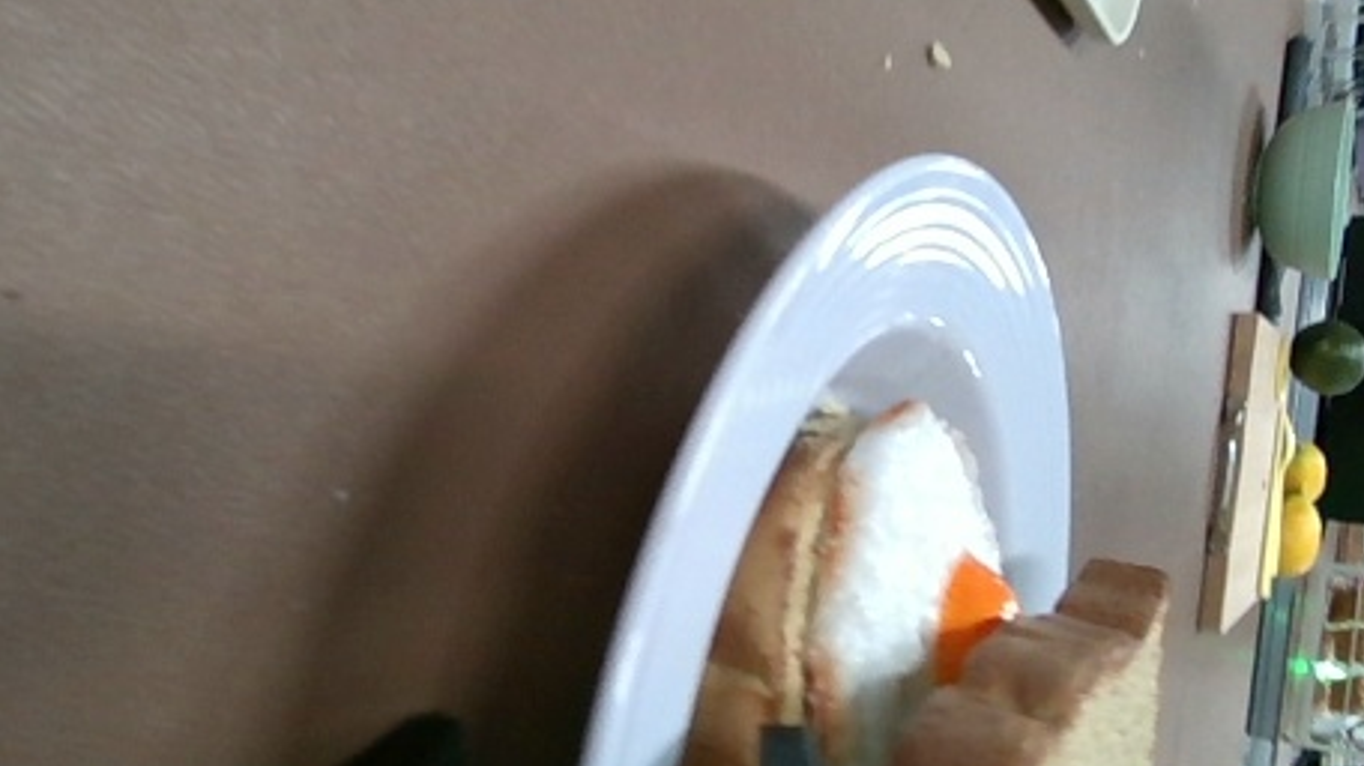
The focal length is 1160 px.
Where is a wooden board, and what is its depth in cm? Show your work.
Pixel: (1251, 441)
Edge pixels: (1230, 626), (1268, 320)
Size in the image = √((1268 − 1230)² + (626 − 320)²) = 308 px
True size ≈ 24.3 cm
Depth = focal length × true size / size in the image = 1160 × 24.3 / 308 = 91.5 cm
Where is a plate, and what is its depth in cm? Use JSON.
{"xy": [913, 297], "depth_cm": 21.1}
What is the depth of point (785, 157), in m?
0.229
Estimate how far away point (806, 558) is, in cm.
19.2
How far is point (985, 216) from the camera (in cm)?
22.3
